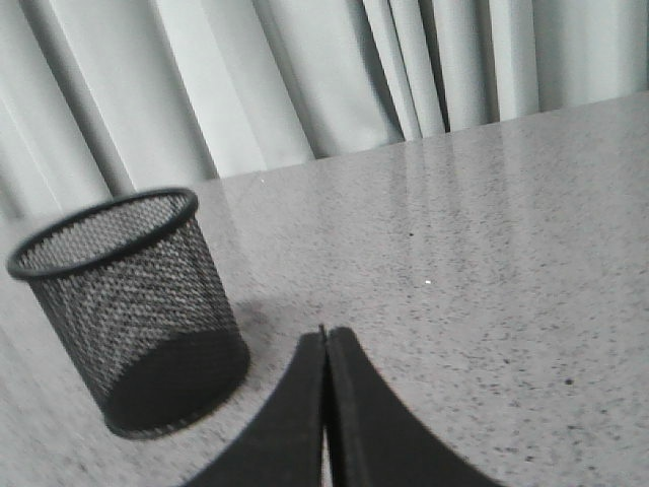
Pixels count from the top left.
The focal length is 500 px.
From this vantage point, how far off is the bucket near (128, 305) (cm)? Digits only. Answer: 21.9
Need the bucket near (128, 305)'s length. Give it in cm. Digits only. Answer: 12.6
